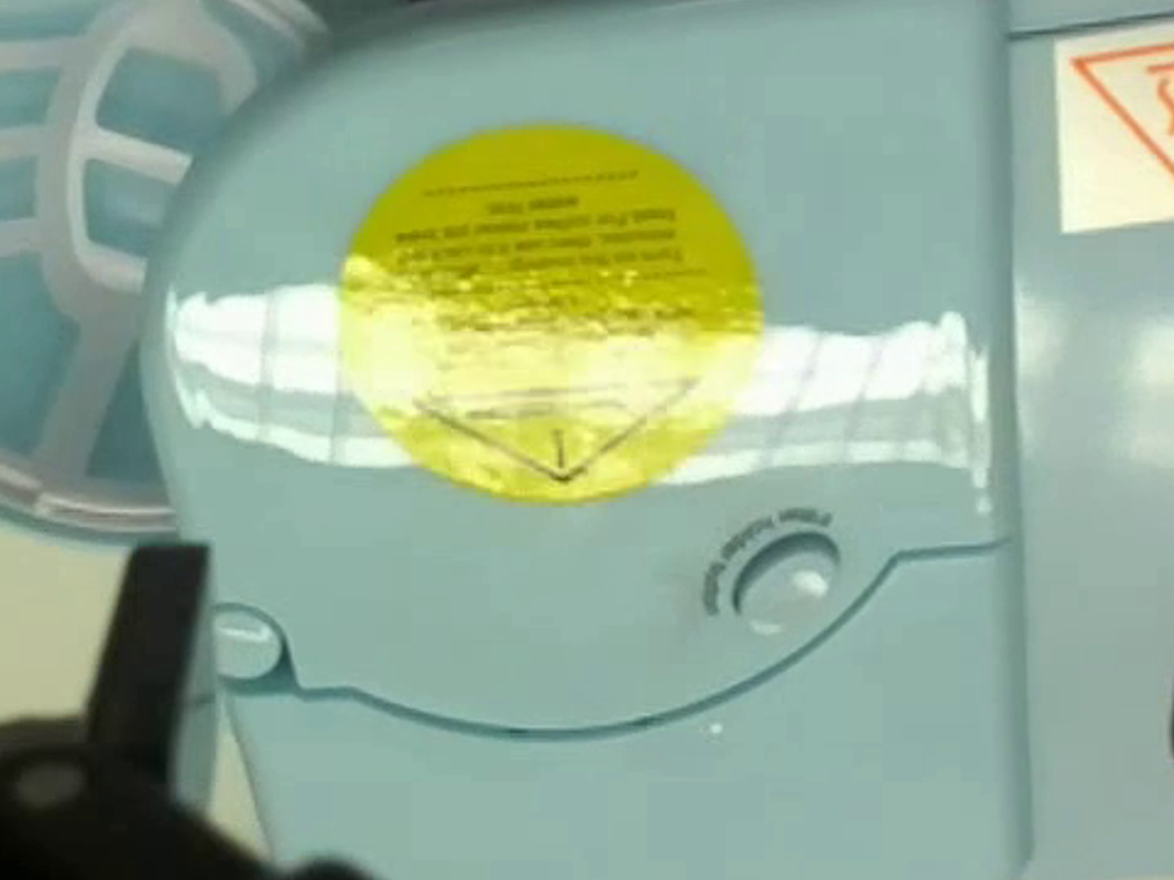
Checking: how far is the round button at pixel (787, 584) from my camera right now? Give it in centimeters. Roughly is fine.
Approximately 29 cm.

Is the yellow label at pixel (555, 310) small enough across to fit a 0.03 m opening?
No.

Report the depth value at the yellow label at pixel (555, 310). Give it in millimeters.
The camera is 277 mm from the yellow label at pixel (555, 310).

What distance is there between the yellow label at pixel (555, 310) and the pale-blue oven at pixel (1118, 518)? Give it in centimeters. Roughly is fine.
My estimate is 10 cm.

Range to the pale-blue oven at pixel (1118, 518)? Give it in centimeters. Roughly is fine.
29 cm.

